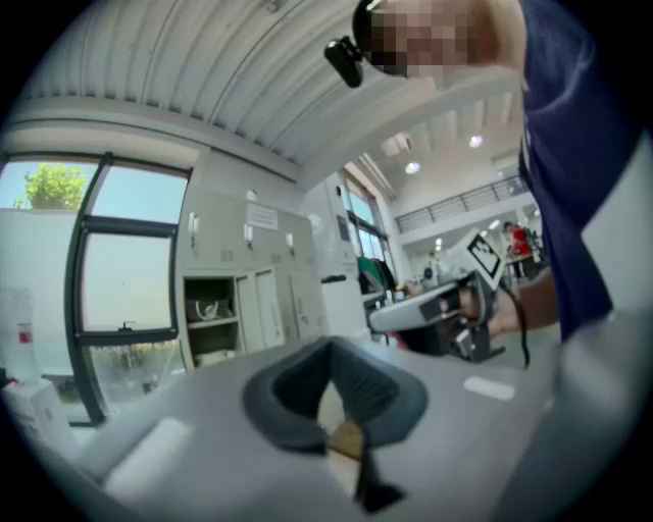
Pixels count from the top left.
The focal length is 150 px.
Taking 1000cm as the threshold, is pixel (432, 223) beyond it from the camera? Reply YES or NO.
NO

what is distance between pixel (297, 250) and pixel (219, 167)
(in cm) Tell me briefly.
A straight line from pixel (297, 250) to pixel (219, 167) would be 115cm long.

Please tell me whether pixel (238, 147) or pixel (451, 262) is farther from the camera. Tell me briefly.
Between pixel (238, 147) and pixel (451, 262), the one lying at greater depth is pixel (238, 147).

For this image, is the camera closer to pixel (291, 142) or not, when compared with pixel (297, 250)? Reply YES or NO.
NO

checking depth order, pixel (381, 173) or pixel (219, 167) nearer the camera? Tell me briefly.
Between pixel (381, 173) and pixel (219, 167), the one closer to the camera is pixel (219, 167).

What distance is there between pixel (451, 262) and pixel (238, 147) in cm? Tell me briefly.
A string stretched from pixel (451, 262) to pixel (238, 147) would measure 187cm.

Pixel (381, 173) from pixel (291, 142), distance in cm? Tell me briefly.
Taking depth into account, pixel (381, 173) and pixel (291, 142) are 454cm apart.

